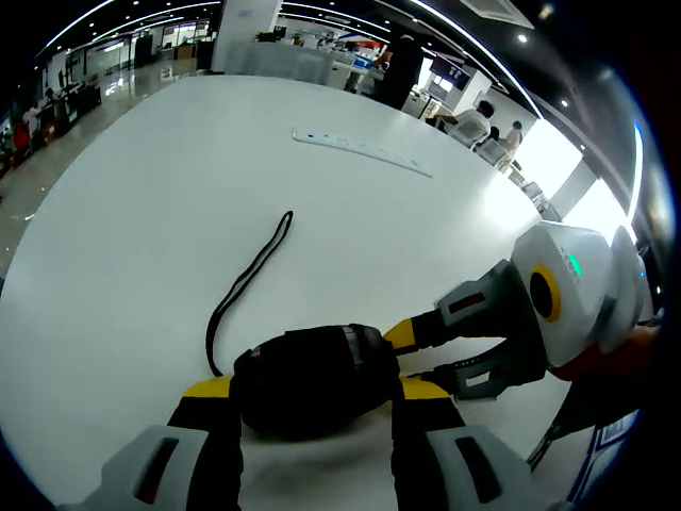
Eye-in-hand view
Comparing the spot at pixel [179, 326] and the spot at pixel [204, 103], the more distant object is the spot at pixel [204, 103].
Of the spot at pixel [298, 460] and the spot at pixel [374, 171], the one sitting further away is the spot at pixel [374, 171].
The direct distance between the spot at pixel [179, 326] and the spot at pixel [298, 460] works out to 5 in.
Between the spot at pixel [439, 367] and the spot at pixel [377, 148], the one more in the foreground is the spot at pixel [439, 367].
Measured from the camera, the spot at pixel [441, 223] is 12 in away.
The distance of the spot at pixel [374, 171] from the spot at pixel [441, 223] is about 5 in.
